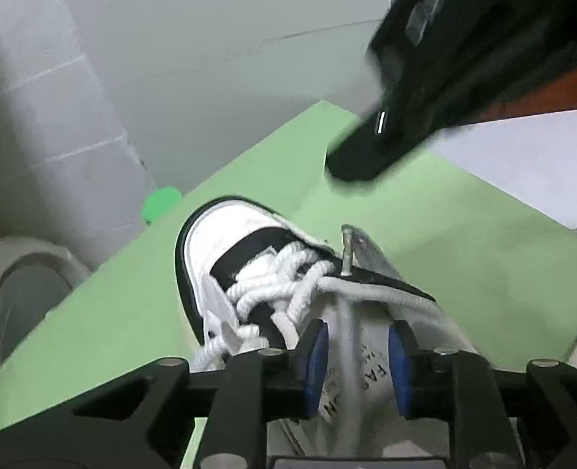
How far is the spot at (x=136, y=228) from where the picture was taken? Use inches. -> 21.9in
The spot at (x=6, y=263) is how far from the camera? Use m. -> 0.416m
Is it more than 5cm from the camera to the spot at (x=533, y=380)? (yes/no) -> yes
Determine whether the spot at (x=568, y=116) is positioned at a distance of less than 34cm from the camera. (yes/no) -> no
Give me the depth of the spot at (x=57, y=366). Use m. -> 0.312m
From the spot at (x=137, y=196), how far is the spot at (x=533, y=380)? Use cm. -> 49.6cm
